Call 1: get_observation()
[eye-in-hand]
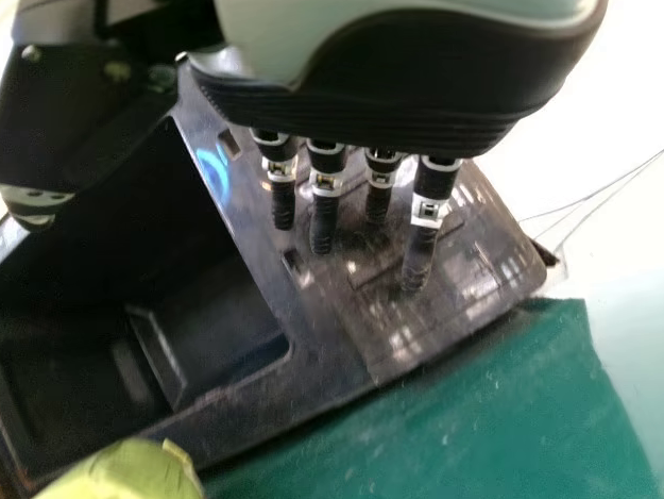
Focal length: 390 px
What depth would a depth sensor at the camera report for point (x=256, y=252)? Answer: About 21.7 centimeters.
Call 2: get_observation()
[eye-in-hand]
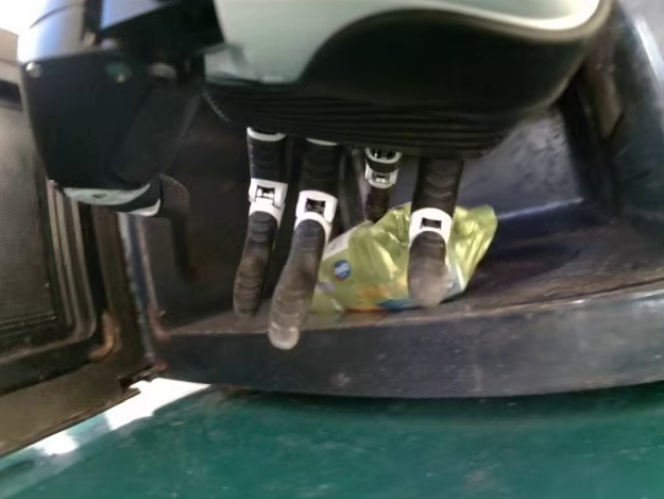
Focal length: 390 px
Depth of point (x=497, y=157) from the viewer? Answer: About 37.2 centimeters.
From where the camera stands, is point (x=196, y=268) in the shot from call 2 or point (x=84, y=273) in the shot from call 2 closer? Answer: Point (x=84, y=273) in the shot from call 2.
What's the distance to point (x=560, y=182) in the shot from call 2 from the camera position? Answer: About 33.5 centimeters.
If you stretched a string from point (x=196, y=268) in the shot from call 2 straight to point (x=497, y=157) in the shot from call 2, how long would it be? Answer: About 30.7 centimeters.
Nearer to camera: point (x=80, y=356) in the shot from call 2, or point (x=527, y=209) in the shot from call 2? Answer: Point (x=80, y=356) in the shot from call 2.
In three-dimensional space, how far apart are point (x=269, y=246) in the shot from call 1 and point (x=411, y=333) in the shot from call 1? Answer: About 9.1 centimeters.
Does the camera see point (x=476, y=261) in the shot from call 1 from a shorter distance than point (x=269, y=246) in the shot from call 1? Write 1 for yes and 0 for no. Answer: 1
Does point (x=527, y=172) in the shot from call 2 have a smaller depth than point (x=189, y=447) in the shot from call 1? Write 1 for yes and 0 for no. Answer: 0
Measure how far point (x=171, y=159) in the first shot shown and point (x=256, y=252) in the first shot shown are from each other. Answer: About 11.7 centimeters.
